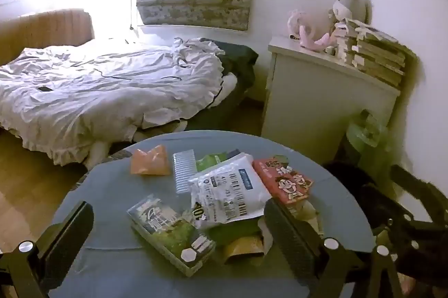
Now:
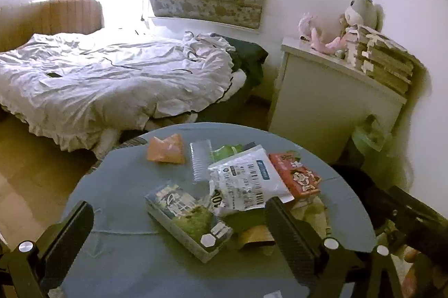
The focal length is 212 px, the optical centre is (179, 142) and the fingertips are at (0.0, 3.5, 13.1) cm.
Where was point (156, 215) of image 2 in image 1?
[139, 229]
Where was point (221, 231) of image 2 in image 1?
[202, 245]
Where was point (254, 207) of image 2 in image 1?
[236, 219]
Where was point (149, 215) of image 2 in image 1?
[132, 230]
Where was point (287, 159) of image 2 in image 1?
[272, 165]
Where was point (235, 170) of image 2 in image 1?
[216, 181]
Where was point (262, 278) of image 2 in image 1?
[251, 289]
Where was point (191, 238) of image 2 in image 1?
[171, 253]
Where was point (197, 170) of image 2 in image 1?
[179, 182]
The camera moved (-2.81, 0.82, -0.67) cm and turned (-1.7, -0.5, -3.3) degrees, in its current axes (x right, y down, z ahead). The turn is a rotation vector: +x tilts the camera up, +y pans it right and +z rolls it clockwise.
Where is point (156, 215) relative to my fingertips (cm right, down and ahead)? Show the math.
Match in image 1: (139, 229)
Lens distortion: too large to triangulate
Estimated depth ≈ 28.4 cm
Right of the camera ≈ -3.2 cm
Down from the camera ≈ 10.3 cm
Offset = (right, down, depth) - fingertips = (-3.2, 10.3, 28.4) - (0.0, 3.5, 13.1) = (-3.2, 6.8, 15.3) cm
Between the fingers? no
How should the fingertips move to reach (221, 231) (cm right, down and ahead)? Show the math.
Match in image 1: (202, 245)
Lens distortion: too large to triangulate
Estimated depth ≈ 24.1 cm
Right of the camera ≈ 5.2 cm
Down from the camera ≈ 11.0 cm
Offset = (right, down, depth) - fingertips = (5.2, 11.0, 24.1) - (0.0, 3.5, 13.1) = (5.2, 7.5, 11.0) cm
Between the fingers? no
